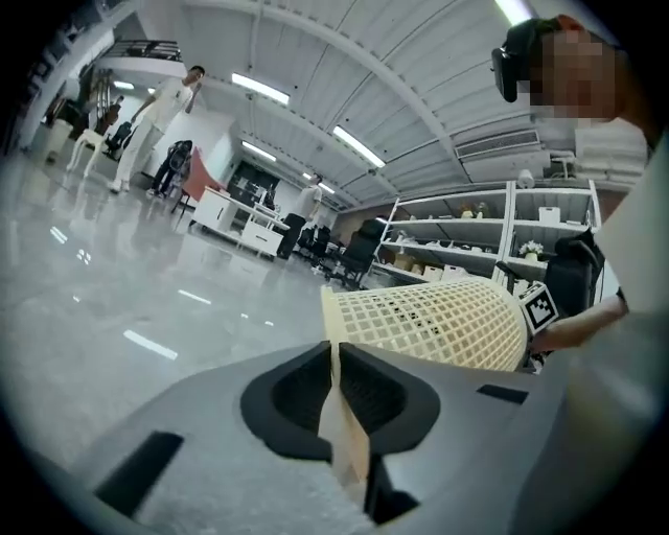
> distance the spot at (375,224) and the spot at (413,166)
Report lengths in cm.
159.6cm
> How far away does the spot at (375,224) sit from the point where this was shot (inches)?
147.4in
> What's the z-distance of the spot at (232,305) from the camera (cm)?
49.1cm
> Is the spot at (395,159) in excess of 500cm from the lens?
no
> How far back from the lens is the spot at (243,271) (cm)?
92.9cm
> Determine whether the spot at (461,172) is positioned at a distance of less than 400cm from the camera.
yes
